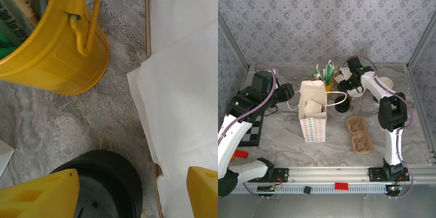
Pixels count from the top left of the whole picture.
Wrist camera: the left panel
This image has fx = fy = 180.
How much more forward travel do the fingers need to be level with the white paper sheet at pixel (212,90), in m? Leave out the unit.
0.085
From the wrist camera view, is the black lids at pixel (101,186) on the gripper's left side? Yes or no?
Yes
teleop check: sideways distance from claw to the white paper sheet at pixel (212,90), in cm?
7.5 to the right
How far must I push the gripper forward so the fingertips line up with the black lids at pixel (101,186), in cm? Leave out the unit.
2.5
